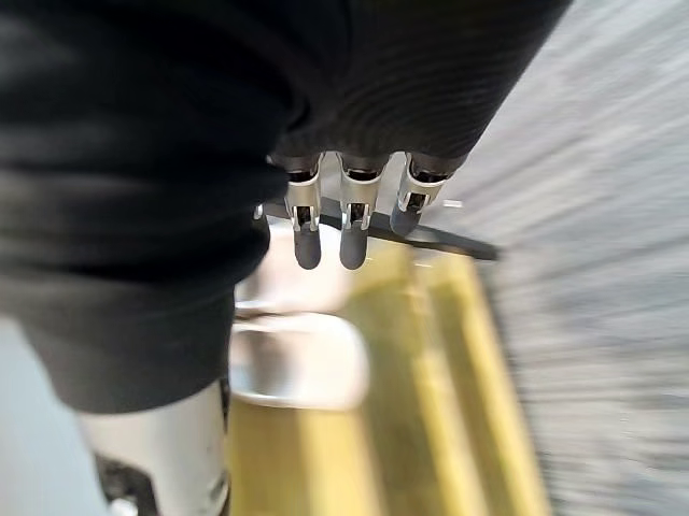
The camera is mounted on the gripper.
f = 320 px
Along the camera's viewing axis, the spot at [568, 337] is 19.9 inches out.
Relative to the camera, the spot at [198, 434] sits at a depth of 2.6 inches.
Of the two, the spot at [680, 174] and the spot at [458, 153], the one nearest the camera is the spot at [458, 153].
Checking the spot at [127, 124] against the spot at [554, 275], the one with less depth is the spot at [127, 124].
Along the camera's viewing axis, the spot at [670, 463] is 16.2 inches out.
